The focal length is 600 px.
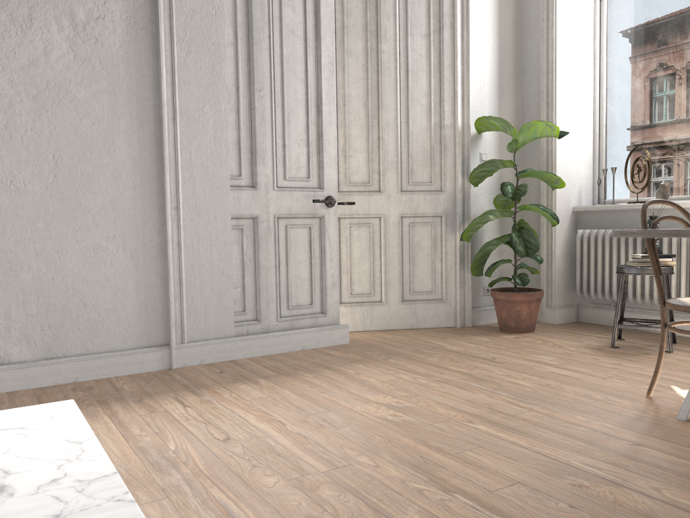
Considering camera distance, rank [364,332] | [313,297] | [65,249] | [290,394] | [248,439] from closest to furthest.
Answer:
1. [248,439]
2. [290,394]
3. [65,249]
4. [313,297]
5. [364,332]

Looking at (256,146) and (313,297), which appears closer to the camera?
(256,146)

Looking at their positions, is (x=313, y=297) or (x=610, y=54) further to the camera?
(x=610, y=54)

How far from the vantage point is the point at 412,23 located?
457 centimetres

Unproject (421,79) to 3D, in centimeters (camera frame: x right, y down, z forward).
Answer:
(59, -142, 461)

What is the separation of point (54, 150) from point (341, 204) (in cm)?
200

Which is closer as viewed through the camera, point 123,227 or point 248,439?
point 248,439

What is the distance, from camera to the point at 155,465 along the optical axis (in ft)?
6.81

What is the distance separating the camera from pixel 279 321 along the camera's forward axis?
3929mm

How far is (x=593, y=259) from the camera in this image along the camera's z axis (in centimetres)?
459

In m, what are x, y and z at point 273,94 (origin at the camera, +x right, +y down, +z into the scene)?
(-0.46, -1.08, 3.83)

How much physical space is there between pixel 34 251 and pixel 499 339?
9.78ft

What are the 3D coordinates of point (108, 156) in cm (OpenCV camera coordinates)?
(-131, -60, 331)

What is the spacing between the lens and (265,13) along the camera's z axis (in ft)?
12.4

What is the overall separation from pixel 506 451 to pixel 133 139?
8.40 ft

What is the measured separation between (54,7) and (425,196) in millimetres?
2752

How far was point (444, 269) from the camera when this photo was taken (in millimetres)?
4708

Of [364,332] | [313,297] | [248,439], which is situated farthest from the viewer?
[364,332]

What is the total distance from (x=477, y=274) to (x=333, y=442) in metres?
2.67

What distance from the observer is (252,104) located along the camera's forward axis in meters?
3.77

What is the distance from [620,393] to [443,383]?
2.75 feet

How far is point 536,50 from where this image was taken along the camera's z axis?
4828 mm

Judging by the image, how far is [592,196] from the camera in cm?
498
